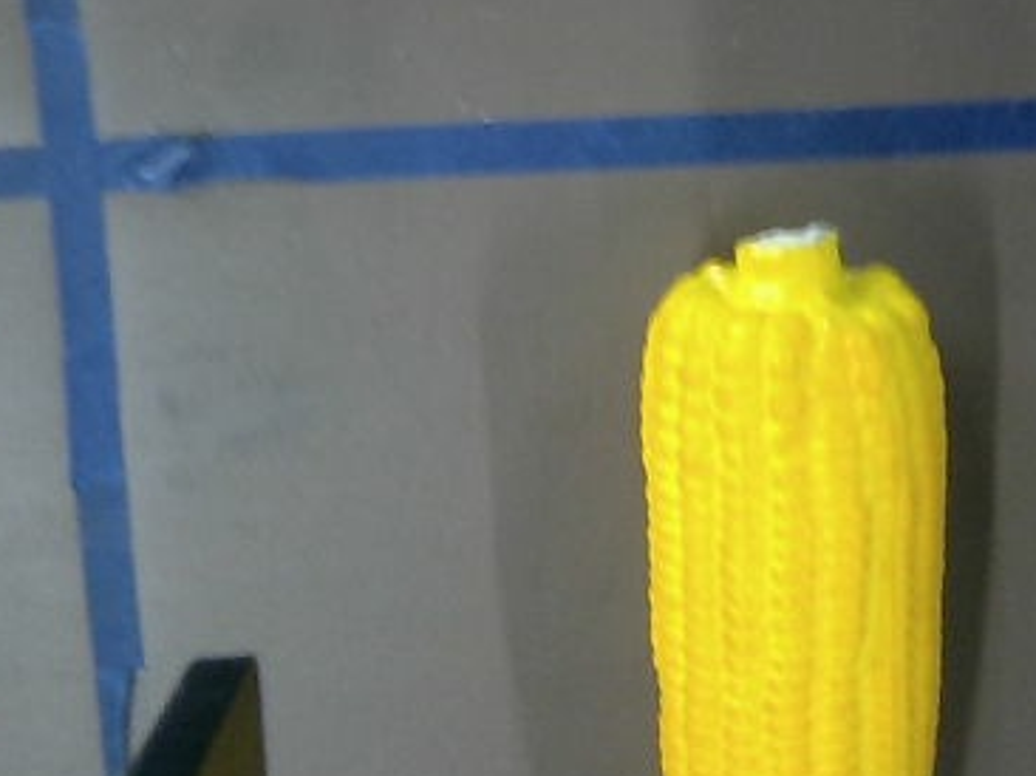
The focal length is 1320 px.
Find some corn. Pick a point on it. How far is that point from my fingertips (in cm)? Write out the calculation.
Where the fingertips would meet: pixel (655, 682), depth ~ 16.0 cm
Corn: pixel (793, 446), depth ~ 20.5 cm
Forward = object depth - fingertip depth = 20.5 - 16.0 = 4.5 cm
Right of the fingertips ~ 2.5 cm
Down from the fingertips ~ -2.1 cm
Total distance = sqrt(forward**2 + right**2 + down**2) = sqrt(4.5**2 + 2.5**2 + (-2.1)**2) = 5.6 cm
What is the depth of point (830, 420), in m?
0.205
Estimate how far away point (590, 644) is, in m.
0.259
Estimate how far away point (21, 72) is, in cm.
23.8
